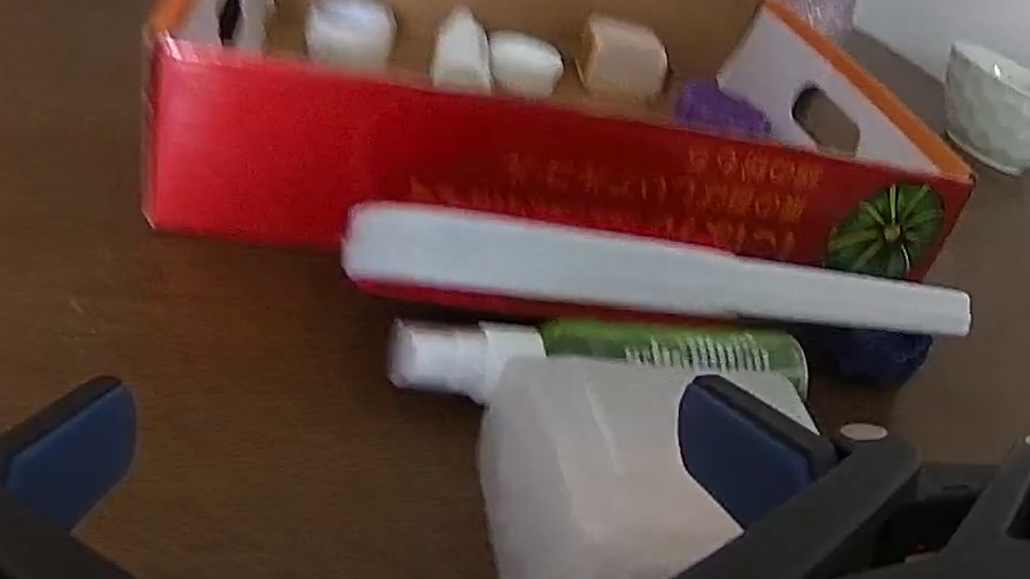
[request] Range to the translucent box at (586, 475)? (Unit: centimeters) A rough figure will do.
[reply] 18 centimeters.
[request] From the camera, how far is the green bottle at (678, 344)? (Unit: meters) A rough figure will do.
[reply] 0.24 meters.
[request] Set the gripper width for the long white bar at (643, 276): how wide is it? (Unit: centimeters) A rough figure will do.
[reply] 2 centimeters.
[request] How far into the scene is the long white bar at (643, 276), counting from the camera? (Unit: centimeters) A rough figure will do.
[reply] 25 centimeters.
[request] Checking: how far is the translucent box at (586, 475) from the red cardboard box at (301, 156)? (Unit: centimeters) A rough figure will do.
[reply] 14 centimeters.
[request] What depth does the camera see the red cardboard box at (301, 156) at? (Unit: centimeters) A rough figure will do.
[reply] 27 centimeters.
